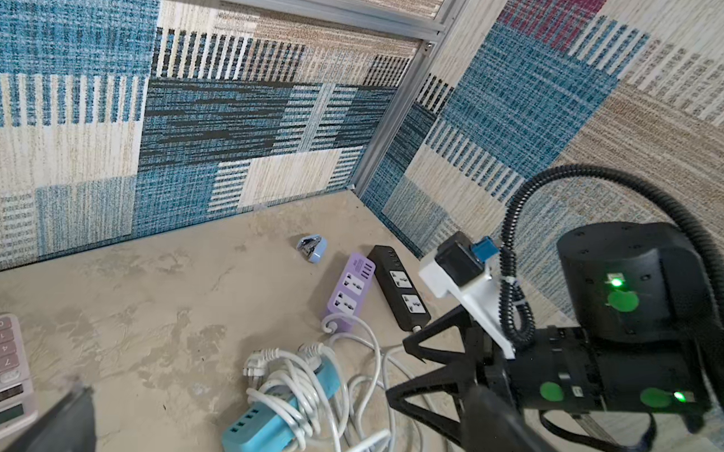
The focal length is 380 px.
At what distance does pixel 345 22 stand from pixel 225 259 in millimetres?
394

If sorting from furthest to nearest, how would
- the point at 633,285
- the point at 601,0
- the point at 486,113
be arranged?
the point at 486,113 > the point at 601,0 > the point at 633,285

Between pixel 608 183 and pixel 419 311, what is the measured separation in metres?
0.352

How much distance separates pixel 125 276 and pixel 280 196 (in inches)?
13.63

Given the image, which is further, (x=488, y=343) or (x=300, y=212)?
(x=300, y=212)

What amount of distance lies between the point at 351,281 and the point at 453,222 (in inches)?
12.12

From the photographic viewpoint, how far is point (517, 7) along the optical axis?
2.291 ft

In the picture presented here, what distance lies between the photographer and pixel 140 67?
1.248ft

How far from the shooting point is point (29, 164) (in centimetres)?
34.8

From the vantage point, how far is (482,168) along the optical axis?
0.797 m

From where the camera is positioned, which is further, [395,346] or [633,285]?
[395,346]

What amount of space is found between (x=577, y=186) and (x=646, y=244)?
1.476 ft

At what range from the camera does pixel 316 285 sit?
652mm

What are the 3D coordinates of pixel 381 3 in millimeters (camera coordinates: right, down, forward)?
(28, -347, 616)

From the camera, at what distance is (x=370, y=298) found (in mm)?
695

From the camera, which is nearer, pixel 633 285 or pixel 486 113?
pixel 633 285

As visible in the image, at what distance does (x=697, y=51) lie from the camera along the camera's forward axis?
0.593m

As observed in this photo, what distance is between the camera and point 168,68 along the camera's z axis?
40.9cm

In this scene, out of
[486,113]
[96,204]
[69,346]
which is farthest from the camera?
[486,113]

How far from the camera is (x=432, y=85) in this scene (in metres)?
0.817

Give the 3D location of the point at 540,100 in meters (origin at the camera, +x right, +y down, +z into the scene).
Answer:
(0.297, -0.206, 0.711)

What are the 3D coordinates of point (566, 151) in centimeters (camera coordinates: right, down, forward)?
(33.1, -12.1, 70.8)

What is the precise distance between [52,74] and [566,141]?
29.55 inches
